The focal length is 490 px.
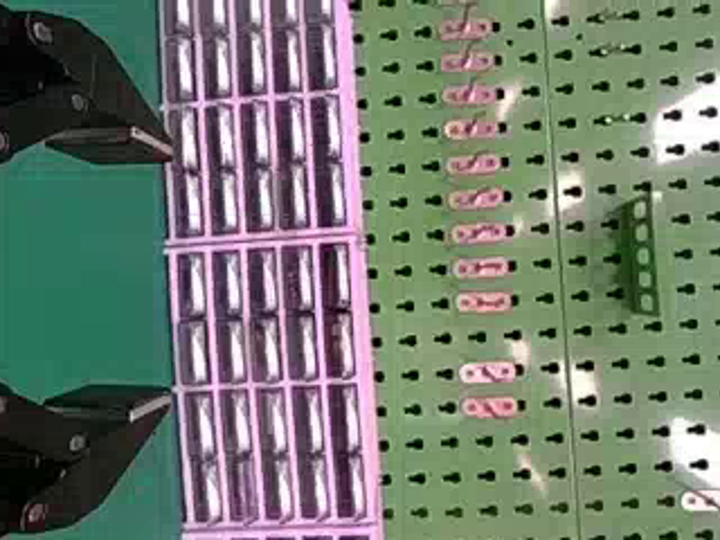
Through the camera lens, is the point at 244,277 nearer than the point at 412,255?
Yes

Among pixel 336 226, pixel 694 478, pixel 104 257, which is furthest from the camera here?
pixel 694 478

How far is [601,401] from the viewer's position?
669mm

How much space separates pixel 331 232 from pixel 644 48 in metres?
0.531

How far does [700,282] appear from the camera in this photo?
0.659 meters

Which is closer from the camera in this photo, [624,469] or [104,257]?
[104,257]

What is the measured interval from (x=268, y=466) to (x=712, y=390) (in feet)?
1.998

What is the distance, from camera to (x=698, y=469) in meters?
0.654

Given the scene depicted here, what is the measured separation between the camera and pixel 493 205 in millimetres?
690

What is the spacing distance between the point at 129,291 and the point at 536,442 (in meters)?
0.561

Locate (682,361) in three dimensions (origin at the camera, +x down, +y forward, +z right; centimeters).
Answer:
(13.2, 67.6, 46.6)

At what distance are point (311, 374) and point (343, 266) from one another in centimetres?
12.7

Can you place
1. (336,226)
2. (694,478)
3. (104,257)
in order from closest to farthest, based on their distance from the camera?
(104,257) < (336,226) < (694,478)

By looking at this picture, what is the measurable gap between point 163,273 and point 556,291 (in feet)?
1.701

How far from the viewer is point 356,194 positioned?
670 mm

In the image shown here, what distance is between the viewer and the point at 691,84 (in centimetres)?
66.7

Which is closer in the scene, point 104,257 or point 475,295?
point 104,257

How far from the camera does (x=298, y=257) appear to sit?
559 mm

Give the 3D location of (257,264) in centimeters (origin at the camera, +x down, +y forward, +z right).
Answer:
(-0.6, 56.5, -11.7)

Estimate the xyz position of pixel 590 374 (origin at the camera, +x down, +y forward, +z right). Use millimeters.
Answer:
(148, 671, 326)

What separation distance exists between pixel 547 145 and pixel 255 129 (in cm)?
40.7

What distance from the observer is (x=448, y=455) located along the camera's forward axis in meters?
0.687

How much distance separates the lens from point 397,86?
70.7 centimetres
